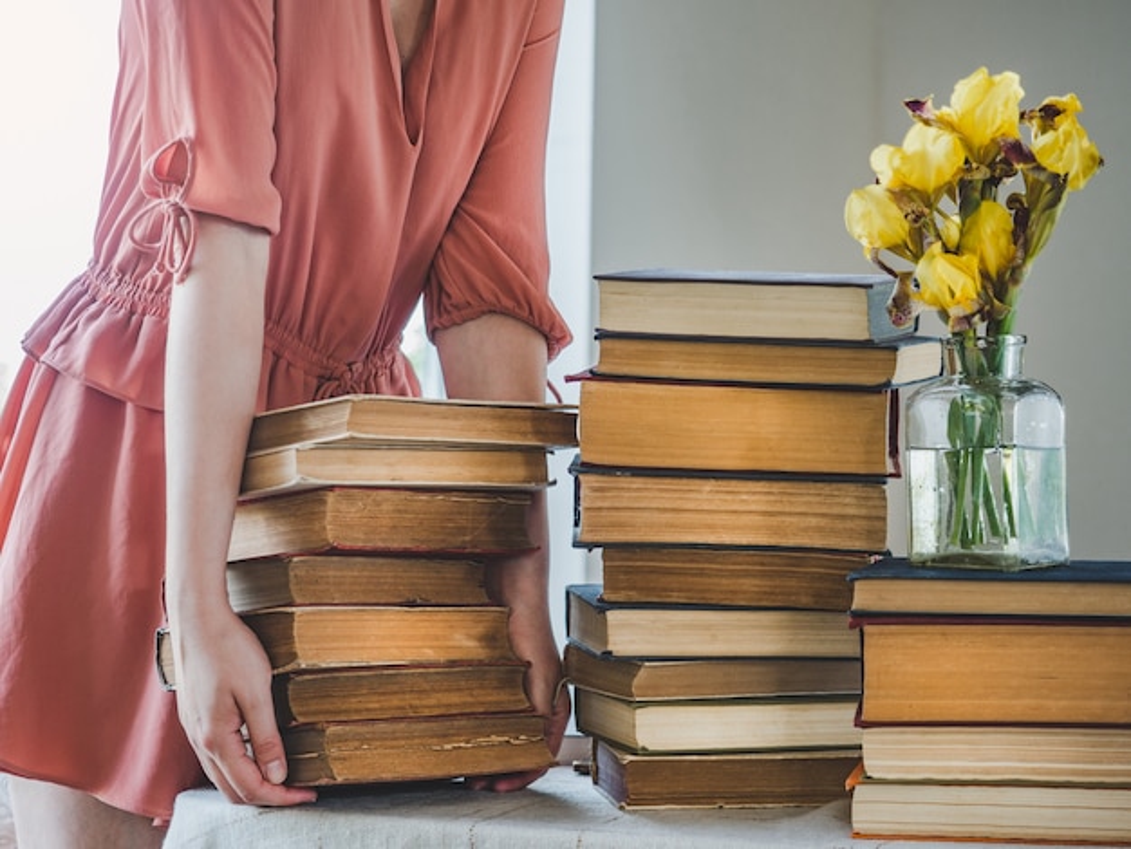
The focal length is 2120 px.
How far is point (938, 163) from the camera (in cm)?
125.0
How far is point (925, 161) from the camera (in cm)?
125.3
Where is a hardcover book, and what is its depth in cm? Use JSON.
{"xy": [770, 360], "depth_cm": 127.3}
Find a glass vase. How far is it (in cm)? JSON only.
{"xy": [985, 463], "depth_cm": 128.5}
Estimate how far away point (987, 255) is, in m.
1.253
